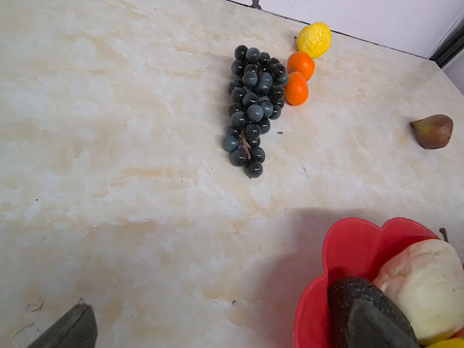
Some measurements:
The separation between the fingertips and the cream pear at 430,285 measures 22 centimeters.
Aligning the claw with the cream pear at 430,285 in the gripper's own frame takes 17 centimeters to the right and 10 centimeters down.
